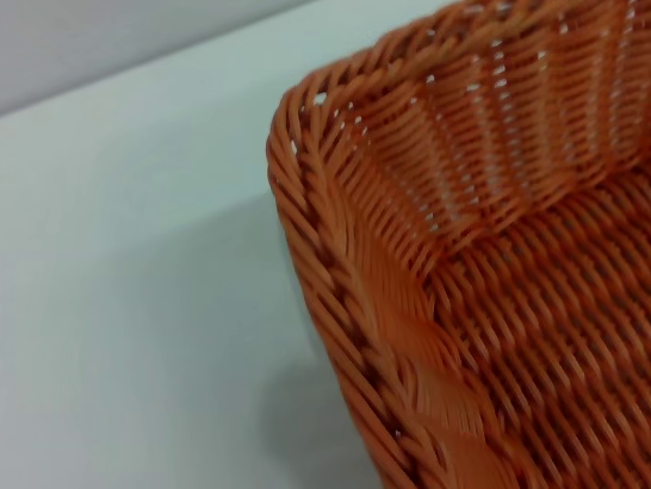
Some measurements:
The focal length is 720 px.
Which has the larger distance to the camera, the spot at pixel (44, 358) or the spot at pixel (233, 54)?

The spot at pixel (233, 54).

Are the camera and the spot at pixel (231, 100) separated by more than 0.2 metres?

Yes.

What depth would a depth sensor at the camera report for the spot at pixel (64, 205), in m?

0.394 metres.

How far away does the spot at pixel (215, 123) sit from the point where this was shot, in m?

0.404 metres.

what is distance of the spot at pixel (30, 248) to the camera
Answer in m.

0.385 metres.

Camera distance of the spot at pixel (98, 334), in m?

0.360 metres.

